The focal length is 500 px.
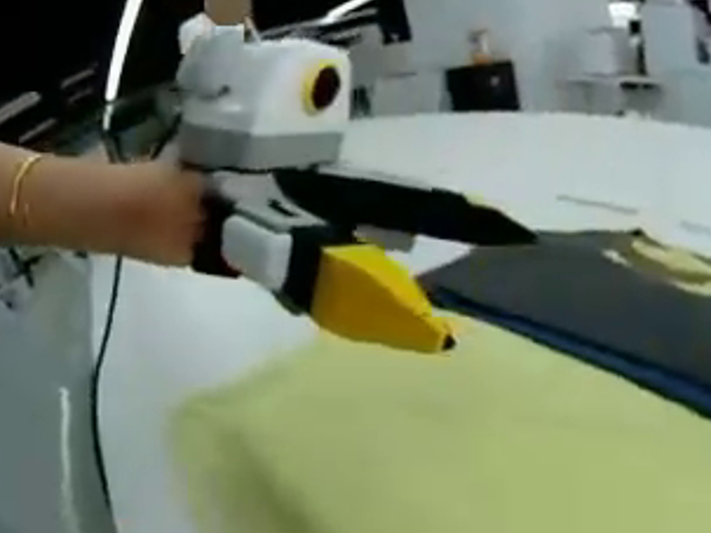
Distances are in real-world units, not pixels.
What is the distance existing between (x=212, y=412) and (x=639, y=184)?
0.550 m

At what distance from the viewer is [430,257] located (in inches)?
19.88

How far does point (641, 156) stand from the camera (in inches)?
26.53

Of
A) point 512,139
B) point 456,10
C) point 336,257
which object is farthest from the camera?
point 456,10

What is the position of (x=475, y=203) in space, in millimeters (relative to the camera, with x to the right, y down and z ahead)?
(65, -37, 274)

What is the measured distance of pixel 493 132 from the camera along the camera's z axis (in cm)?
104.3

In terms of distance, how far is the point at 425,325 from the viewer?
6.01 inches

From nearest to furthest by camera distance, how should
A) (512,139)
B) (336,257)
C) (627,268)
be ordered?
(336,257)
(627,268)
(512,139)

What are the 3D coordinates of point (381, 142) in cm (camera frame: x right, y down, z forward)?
(5.6, -32.7, 127.7)

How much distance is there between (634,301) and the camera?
32.3 centimetres

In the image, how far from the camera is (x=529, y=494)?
0.204m

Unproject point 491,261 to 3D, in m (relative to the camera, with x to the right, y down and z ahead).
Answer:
(0.120, -0.006, 0.436)

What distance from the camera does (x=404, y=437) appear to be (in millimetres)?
268

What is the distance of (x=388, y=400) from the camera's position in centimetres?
30.3

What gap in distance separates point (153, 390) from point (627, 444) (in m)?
0.397

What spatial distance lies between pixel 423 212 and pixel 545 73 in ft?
9.614

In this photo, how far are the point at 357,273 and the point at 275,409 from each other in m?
0.203

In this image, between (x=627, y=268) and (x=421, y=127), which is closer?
(x=627, y=268)

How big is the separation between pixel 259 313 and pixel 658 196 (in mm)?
469

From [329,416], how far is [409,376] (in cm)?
5.8

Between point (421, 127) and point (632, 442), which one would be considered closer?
point (632, 442)

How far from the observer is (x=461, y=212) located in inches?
10.78

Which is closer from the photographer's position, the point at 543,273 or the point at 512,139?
the point at 543,273
